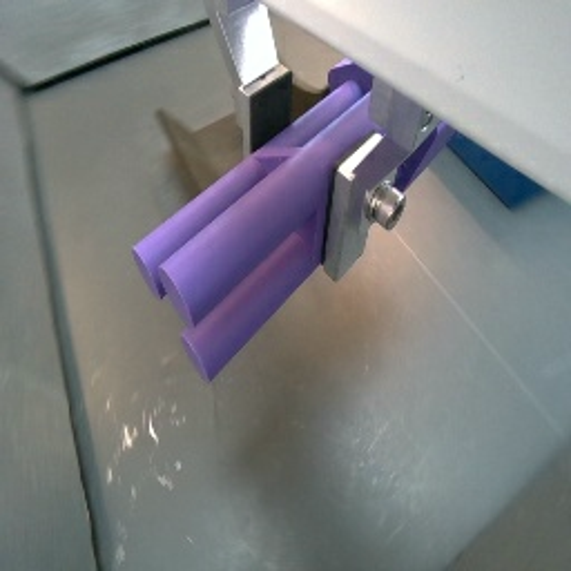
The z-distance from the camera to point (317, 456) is 20.4 cm.
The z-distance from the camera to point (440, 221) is 28.3 cm.
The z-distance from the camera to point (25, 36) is 39.6 cm.
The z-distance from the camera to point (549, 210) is 28.2 cm.
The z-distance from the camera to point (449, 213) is 28.6 cm.
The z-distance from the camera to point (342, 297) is 25.3 cm.
